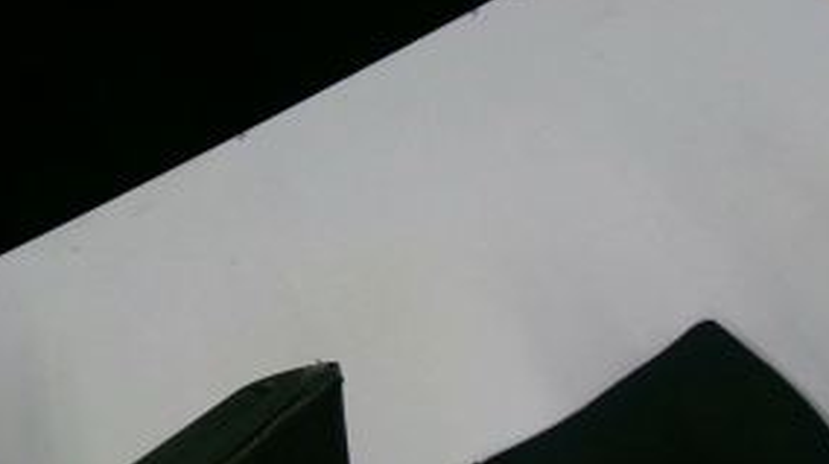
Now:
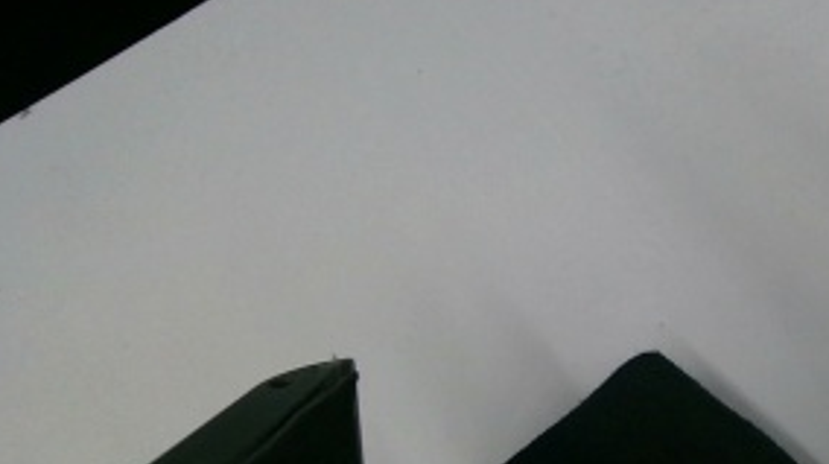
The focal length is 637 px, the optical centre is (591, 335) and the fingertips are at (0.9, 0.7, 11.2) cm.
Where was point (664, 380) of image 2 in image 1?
[715, 340]
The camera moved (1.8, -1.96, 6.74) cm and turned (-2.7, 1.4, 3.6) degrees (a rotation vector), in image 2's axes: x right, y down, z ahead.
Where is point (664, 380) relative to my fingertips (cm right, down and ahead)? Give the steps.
Same point in image 1: (715, 340)
Lens distortion: small
Corrected for the turn = (715, 340) rotated by (2.7, -1.4, -3.6) degrees = (698, 303)
Shift in y = 303 − 380 = -77 px
Pixels from centre = 303 − 335 = -32 px
Depth = (focal length × move down − pixels from centre × move ahead) ÷ shift = (637 × (-1.96) − (-32) × 6.74) ÷ (-77) = (-1248.52 − (-215.68)) ÷ (-77) = -1032.84 ÷ (-77) = 13.4 cm
Right of the camera = (x − centre x) × depth ÷ focal length = (664 − 591) × 13.4 ÷ 637 = 1.5 cm
Down from the camera = (y − centre y) × depth ÷ focal length = (380 − 335) × 13.4 ÷ 637 = 0.9 cm
From the fingertips = (right, down, depth) − fingertips = (1.5, 0.9, 13.4) − (0.9, 0.7, 11.2) = (0.6, 0.2, 2.2) cm
Is that point where the fingertips would close? no
